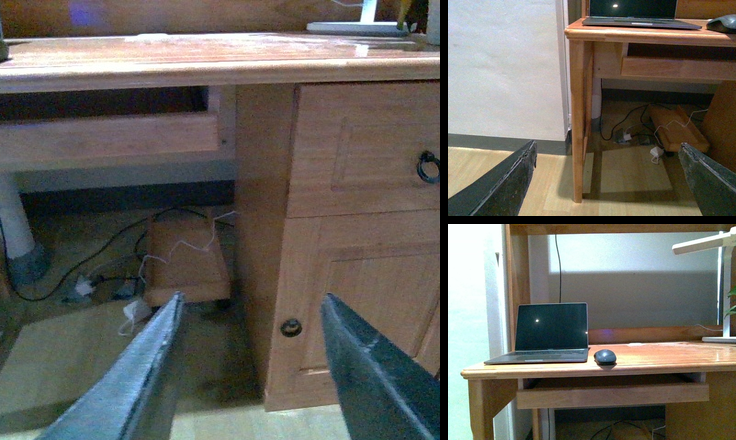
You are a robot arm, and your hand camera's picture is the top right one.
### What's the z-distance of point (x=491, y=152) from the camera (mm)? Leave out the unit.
1058

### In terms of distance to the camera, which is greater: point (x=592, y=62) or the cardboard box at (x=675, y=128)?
cardboard box at (x=675, y=128)

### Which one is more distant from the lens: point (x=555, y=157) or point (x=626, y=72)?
point (x=555, y=157)

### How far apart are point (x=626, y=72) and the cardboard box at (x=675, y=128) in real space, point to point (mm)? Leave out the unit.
831

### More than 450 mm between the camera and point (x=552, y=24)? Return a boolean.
True

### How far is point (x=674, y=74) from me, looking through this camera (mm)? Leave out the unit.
446

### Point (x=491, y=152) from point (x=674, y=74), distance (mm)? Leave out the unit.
1064

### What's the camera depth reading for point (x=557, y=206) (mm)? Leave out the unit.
788

